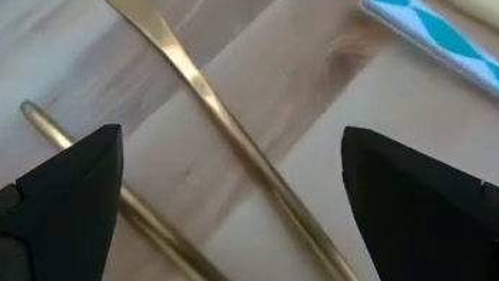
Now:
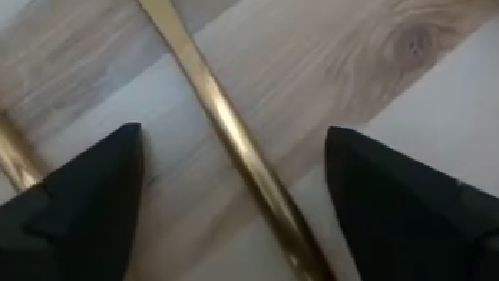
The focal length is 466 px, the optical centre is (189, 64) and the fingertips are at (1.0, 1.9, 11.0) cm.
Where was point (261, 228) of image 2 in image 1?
[259, 196]
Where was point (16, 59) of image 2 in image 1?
[77, 97]
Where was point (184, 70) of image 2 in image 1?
[197, 95]
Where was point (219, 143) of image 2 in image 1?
[226, 142]
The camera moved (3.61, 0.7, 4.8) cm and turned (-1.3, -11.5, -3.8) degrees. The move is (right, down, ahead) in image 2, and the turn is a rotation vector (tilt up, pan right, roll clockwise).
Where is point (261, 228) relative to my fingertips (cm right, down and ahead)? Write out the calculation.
Same point in image 1: (259, 196)
Lens distortion: small
With the camera's turn undone = (259, 196) rotated by (1.3, 11.5, 3.8) degrees = (349, 199)
Parallax in x = 349 - 261 = 88 px
Pixels from centre = 349 - 189 = 160 px
Depth = (focal length * move right - pixels from centre * move ahead) / parallax = (466 * 3.61 - 160 * 4.8) / 88 = (1682.26 - 768) / 88 = 914.26 / 88 = 10.4 cm
Right of the camera = (x - centre x) * depth / focal length = (261 - 189) * 10.4 / 466 = 1.6 cm
Down from the camera = (y - centre y) * depth / focal length = (228 - 64) * 10.4 / 466 = 3.7 cm
Offset = (right, down, depth) - fingertips = (1.6, 3.7, 10.4) - (1.0, 1.9, 11.0) = (0.6, 1.8, -0.6) cm
Between the fingers? maybe
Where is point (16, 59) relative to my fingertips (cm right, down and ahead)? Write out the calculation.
Same point in image 1: (77, 97)
Lens distortion: small
With the camera's turn undone = (77, 97) rotated by (1.3, 11.5, 3.8) degrees = (171, 81)
Parallax in x = 171 - 16 = 155 px
Pixels from centre = 171 - 189 = -18 px
Depth = (focal length * move right - pixels from centre * move ahead) / parallax = (466 * 3.61 - (-18) * 4.8) / 155 = (1682.26 - (-86.4)) / 155 = 1768.66 / 155 = 11.4 cm
Right of the camera = (x - centre x) * depth / focal length = (16 - 189) * 11.4 / 466 = -4.2 cm
Down from the camera = (y - centre y) * depth / focal length = (59 - 64) * 11.4 / 466 = -0.1 cm
Offset = (right, down, depth) - fingertips = (-4.2, -0.1, 11.4) - (1.0, 1.9, 11.0) = (-5.2, -2.0, 0.4) cm
Between the fingers? no
